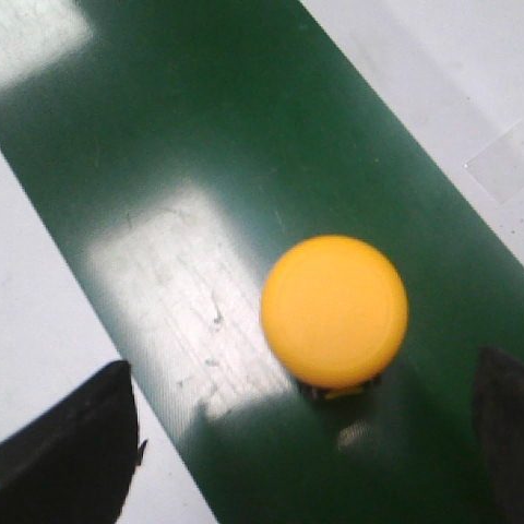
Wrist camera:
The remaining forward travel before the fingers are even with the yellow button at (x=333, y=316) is 0.021 meters.
